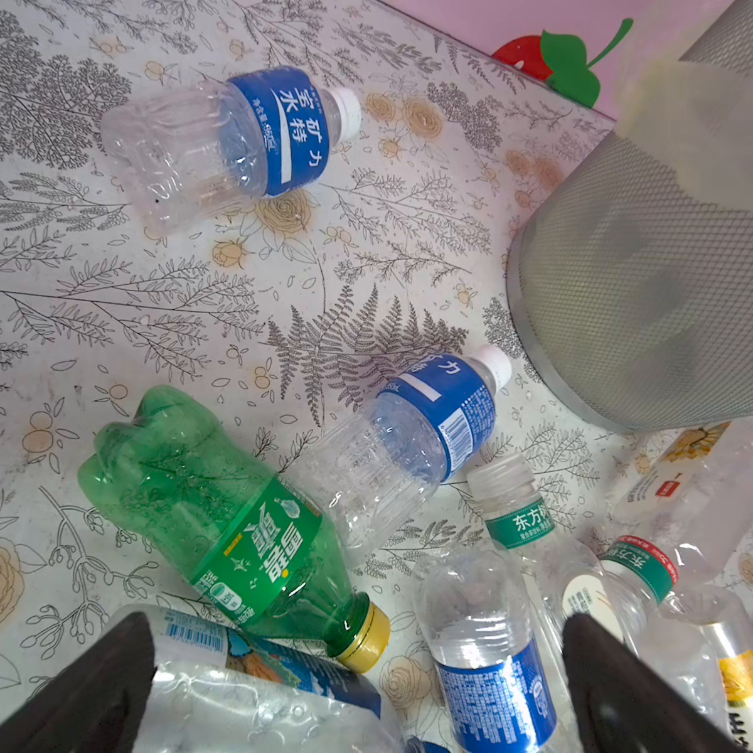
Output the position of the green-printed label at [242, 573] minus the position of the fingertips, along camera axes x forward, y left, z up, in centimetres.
(8.6, 5.0, -2.0)

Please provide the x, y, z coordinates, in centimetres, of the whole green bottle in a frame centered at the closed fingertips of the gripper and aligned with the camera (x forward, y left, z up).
(8.8, 8.1, 1.6)

